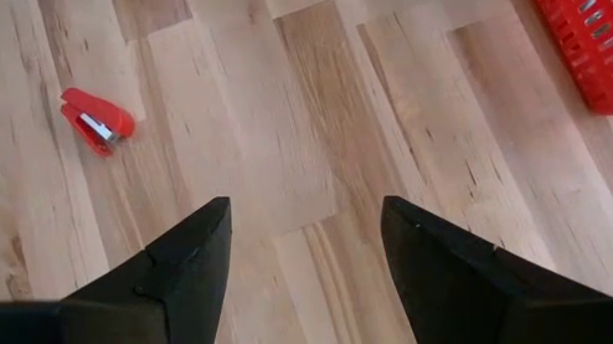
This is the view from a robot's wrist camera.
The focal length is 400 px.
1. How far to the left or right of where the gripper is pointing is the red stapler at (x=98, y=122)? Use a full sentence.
The TCP must translate sideways to align with the red stapler at (x=98, y=122), by 10.6 centimeters to the left.
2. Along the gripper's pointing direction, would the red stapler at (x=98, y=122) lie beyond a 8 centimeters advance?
Yes
